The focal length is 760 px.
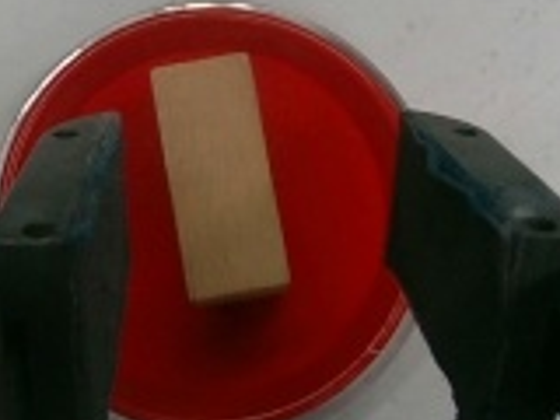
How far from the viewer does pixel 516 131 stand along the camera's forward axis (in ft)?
0.50

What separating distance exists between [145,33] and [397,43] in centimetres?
5.1

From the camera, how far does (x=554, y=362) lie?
8.1 centimetres

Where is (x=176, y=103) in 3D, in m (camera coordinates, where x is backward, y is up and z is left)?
(-0.124, 0.017, 0.017)

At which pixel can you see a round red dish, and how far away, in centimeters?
(327, 239), 13.6 centimeters

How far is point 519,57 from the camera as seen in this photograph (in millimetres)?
155

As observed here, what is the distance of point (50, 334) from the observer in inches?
2.92

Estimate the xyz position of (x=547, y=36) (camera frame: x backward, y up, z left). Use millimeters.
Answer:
(-156, 34, -53)

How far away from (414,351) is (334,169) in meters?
0.04

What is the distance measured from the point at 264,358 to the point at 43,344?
62mm

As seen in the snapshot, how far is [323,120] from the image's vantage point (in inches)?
5.48

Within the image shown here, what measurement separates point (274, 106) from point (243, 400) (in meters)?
0.05

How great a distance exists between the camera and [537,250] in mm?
78

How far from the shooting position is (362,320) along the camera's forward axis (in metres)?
0.13

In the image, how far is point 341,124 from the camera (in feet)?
0.46

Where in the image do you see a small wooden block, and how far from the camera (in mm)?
(222, 176), 122 mm

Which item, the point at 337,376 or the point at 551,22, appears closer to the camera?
the point at 337,376

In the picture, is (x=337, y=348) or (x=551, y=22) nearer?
(x=337, y=348)
